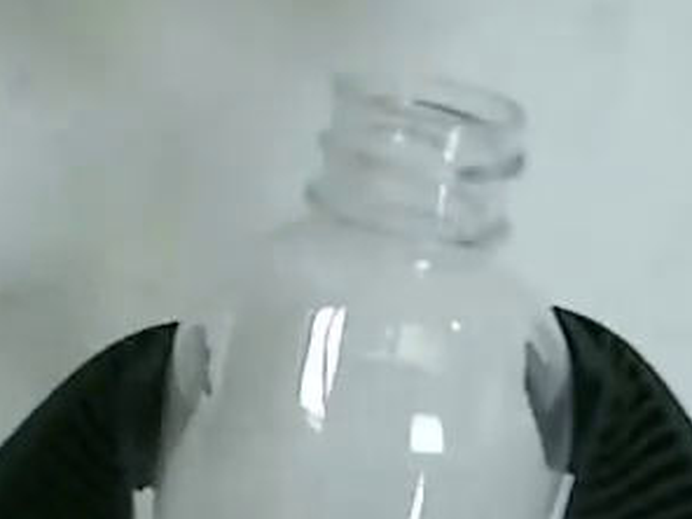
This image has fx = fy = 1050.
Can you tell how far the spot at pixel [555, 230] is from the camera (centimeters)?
17.3 cm
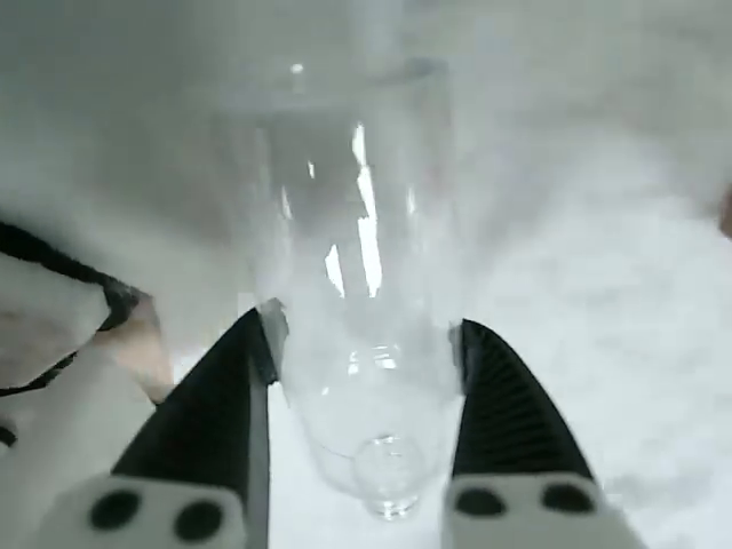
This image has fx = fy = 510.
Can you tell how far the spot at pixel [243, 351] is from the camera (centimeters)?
11.6 cm
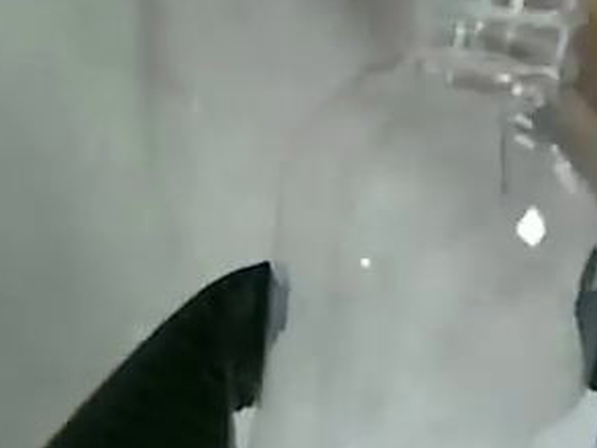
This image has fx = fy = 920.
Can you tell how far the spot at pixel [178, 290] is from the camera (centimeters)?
22.3 cm
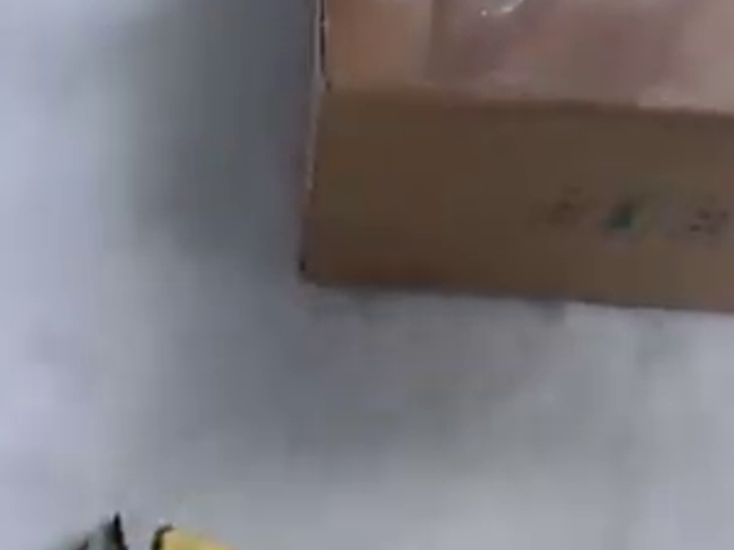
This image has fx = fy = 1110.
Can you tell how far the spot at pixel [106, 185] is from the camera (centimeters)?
20.5 cm
